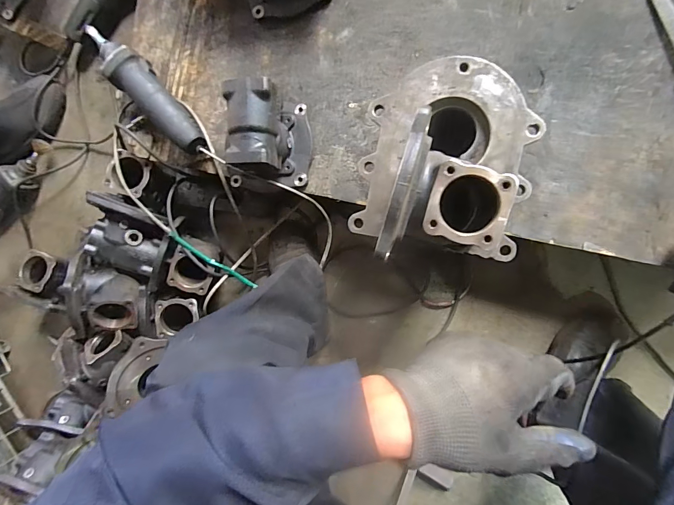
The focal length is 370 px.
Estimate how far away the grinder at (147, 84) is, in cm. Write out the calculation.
Edge pixels: (85, 25), (206, 148)
Real size ≈ 29.8 cm
Size in the image = sqrt((206 - 85)^2 + (148 - 25)^2) = 173 px
Depth = focal length * real size / size in the image = 370 * 29.8 / 173 = 63.7 cm
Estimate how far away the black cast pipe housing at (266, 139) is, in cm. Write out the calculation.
Edge pixels: (268, 78), (269, 179)
Real size ≈ 16.2 cm
Size in the image = sqrt((269 - 268)^2 + (179 - 78)^2) = 101 px
Depth = focal length * real size / size in the image = 370 * 16.2 / 101 = 59.3 cm
